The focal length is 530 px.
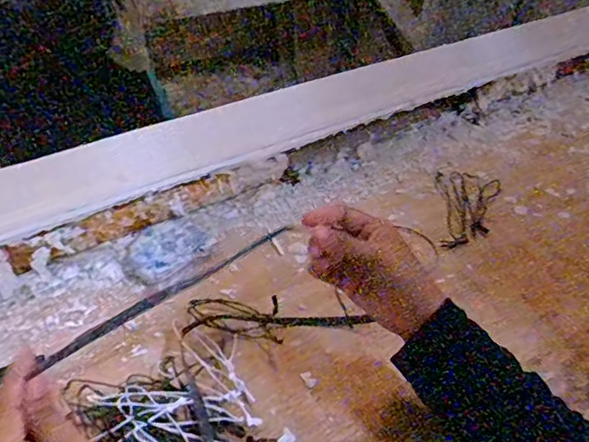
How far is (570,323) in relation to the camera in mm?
529

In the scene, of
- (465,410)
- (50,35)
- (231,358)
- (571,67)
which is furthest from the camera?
(50,35)

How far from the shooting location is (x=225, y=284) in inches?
22.61

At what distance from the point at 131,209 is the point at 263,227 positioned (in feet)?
0.503

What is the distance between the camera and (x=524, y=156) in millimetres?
772

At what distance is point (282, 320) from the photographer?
0.536 meters

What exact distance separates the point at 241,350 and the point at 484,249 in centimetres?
31.1

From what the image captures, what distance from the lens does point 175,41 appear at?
1.224 m

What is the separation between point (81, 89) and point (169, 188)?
2.094 ft

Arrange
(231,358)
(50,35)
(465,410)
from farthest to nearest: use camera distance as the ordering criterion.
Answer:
(50,35) > (231,358) > (465,410)

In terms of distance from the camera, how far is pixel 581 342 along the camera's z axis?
0.506m

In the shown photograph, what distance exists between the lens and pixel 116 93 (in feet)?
3.788

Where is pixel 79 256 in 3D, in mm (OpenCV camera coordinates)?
(-240, 40, 609)

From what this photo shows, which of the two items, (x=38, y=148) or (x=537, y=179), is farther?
(x=38, y=148)

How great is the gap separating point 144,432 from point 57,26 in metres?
0.911

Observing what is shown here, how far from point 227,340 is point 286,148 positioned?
27.7 cm

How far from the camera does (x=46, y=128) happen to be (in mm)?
1153

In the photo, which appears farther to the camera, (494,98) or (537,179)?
(494,98)

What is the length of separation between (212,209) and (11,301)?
9.15 inches

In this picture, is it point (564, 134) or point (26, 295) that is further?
point (564, 134)

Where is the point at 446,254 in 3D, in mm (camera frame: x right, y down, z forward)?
(177, 40, 607)

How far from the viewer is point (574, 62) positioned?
36.18 inches

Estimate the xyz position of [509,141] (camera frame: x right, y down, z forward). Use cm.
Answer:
(33.4, -12.3, 79.8)
